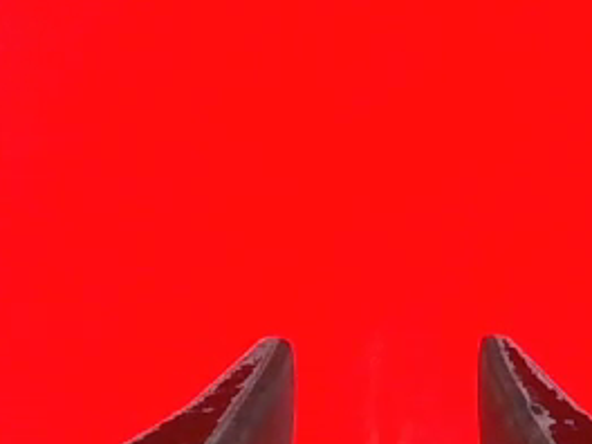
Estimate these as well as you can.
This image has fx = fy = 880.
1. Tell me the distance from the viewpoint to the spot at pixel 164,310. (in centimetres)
roughly 24.4 centimetres
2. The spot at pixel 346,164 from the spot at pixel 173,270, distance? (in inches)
roughly 2.2 inches
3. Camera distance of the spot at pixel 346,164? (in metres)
roughly 0.229 metres
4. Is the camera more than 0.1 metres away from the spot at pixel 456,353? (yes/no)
yes
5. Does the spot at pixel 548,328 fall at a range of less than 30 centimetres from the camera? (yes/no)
yes
